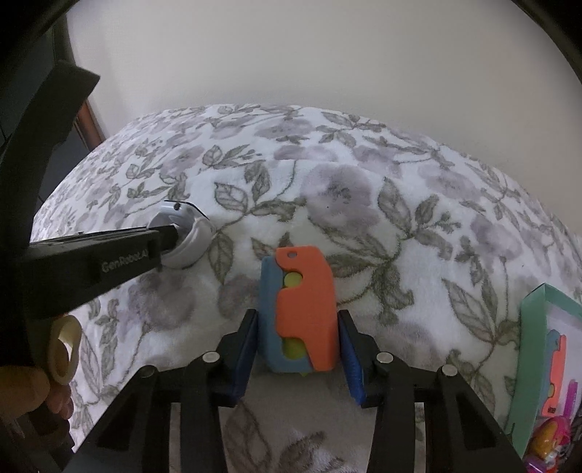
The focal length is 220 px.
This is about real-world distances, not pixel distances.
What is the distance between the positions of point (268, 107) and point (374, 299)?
34.7cm

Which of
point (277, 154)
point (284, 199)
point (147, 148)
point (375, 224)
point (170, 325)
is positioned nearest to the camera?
point (170, 325)

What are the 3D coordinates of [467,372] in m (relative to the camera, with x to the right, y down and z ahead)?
(0.110, 0.074, 0.096)

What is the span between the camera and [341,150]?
222 millimetres

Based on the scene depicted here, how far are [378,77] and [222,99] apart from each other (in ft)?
1.047

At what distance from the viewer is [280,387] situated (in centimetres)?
10.7

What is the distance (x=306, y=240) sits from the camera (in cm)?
15.9

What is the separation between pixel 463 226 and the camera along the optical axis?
0.154 meters

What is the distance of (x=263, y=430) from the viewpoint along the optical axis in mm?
93

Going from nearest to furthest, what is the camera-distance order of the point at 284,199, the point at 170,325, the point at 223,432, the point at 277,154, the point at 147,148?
1. the point at 223,432
2. the point at 170,325
3. the point at 284,199
4. the point at 277,154
5. the point at 147,148

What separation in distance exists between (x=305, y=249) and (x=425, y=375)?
89mm

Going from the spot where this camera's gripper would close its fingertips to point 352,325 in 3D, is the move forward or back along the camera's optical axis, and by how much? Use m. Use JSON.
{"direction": "back", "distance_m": 0.029}

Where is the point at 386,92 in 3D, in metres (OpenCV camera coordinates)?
(0.133, -0.240, 0.241)

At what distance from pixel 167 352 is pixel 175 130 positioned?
1.241ft

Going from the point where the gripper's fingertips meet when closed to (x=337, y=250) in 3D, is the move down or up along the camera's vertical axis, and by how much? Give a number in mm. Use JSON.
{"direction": "up", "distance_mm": 40}

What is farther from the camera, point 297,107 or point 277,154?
point 297,107

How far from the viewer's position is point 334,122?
264 millimetres

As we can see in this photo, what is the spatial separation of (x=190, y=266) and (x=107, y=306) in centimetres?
9.1

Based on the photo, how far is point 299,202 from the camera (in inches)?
7.08

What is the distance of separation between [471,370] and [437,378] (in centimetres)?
7.5

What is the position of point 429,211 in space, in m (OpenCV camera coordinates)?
(0.115, -0.038, 0.164)

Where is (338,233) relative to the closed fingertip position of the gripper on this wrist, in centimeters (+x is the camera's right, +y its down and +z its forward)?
(3.0, -5.3, 3.1)

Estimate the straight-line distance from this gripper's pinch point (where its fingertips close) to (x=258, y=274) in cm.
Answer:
3.9

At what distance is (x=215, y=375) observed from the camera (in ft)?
0.233

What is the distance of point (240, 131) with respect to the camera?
0.884 ft

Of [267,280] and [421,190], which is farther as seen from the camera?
[421,190]

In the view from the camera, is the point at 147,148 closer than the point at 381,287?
No
